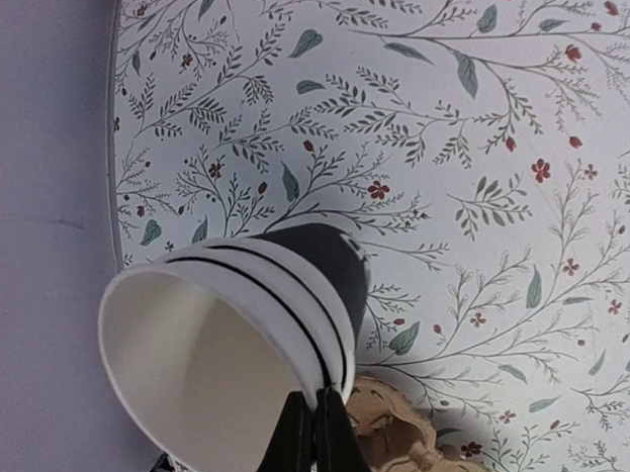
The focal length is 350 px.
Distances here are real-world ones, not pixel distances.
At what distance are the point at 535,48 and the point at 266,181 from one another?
24.5cm

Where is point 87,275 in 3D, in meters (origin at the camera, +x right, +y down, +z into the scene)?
(-0.269, 0.048, 0.345)

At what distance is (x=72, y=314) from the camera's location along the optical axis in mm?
318

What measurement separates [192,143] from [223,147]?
34 mm

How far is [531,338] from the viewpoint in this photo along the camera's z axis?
23.2 cm

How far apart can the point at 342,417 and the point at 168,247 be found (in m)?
0.277

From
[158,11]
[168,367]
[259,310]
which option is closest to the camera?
[259,310]

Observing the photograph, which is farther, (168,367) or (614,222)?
(614,222)

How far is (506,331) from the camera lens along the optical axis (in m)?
0.238

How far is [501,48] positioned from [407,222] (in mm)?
159

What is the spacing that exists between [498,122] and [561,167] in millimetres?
61

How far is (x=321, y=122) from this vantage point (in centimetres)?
25.7

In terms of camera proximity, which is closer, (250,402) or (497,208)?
(250,402)

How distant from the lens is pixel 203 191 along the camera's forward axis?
0.955 ft

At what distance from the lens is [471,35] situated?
21.6 cm

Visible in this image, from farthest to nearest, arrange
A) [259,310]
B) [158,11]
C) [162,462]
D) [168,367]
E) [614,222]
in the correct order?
[162,462]
[158,11]
[614,222]
[168,367]
[259,310]

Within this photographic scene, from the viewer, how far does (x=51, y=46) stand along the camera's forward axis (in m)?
0.269

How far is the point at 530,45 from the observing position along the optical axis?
0.204 meters

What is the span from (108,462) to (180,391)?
37.4cm

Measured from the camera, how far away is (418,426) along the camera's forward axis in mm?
223

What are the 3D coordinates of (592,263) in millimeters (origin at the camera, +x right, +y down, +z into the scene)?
(220, 23, 212)

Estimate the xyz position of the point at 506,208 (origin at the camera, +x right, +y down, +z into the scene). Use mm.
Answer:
(141, -20, 228)
